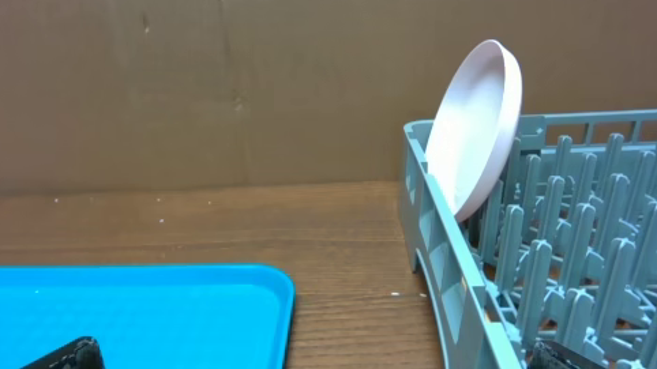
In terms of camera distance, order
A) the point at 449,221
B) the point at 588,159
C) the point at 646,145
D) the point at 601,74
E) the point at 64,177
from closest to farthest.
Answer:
the point at 449,221
the point at 588,159
the point at 646,145
the point at 601,74
the point at 64,177

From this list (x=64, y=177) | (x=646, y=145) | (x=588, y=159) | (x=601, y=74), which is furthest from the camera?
(x=64, y=177)

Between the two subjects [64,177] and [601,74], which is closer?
[601,74]

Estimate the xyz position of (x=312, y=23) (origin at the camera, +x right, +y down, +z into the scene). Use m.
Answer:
(-0.020, -0.198, 0.553)

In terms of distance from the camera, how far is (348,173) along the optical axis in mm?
634

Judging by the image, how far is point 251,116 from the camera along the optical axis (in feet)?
1.98

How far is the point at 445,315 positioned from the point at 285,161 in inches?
15.06

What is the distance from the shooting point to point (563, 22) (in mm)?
548

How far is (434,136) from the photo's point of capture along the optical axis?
20.23 inches

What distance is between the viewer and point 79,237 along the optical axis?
1.736ft

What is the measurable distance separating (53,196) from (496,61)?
629 millimetres

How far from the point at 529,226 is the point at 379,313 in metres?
0.19

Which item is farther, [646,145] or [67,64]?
[67,64]

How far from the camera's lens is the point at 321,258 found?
46.3 centimetres

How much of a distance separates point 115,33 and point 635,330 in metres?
0.63

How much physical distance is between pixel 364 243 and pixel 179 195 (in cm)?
29.6

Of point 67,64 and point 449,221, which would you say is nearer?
point 449,221

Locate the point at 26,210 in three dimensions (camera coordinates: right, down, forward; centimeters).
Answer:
(-43.2, 3.7, 61.3)

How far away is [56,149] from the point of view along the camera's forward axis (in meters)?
0.63

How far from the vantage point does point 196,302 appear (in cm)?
39.9

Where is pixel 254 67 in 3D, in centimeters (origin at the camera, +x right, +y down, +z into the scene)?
(-9.7, -15.1, 57.6)

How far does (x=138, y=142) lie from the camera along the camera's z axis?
62.0 centimetres

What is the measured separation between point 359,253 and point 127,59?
1.292 ft
